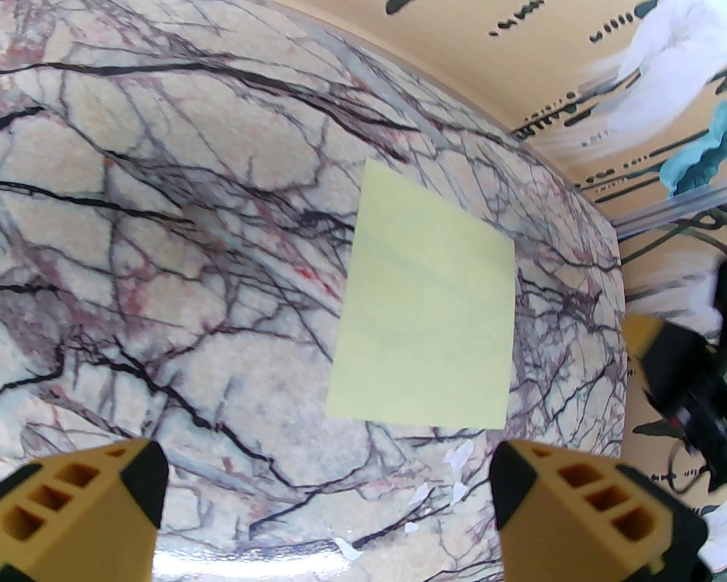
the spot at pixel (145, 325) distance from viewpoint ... 0.191 m
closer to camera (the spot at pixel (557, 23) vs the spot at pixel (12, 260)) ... The spot at pixel (12, 260)
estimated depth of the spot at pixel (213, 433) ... 0.197 m
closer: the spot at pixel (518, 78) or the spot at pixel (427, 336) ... The spot at pixel (427, 336)
